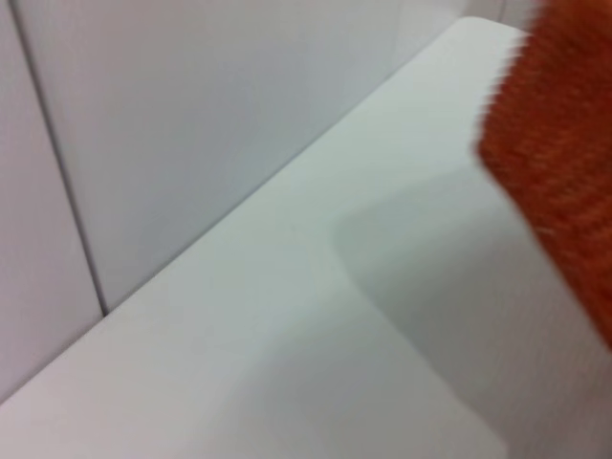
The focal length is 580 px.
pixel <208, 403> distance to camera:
0.347 metres
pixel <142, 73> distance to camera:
0.337 metres
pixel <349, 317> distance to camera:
0.396 metres
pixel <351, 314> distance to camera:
0.398 metres
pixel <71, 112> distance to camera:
0.305 metres
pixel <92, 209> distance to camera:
0.351 metres
